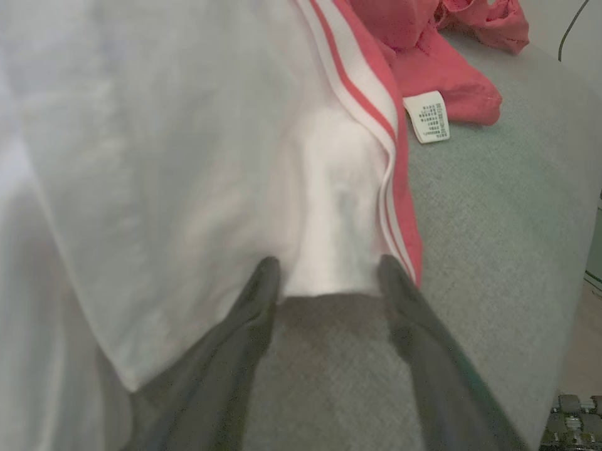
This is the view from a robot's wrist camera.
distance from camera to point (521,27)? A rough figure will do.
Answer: Its depth is about 11 inches.
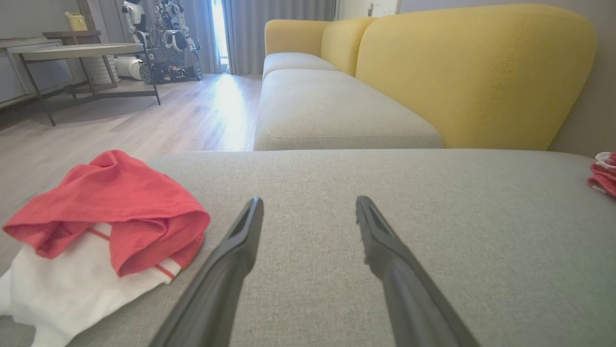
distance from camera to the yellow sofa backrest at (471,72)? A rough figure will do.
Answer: Its depth is about 25 inches.
